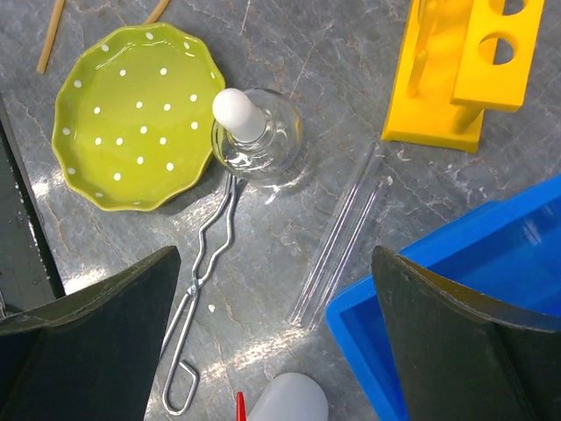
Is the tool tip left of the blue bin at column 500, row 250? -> yes
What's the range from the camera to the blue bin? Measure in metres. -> 0.274
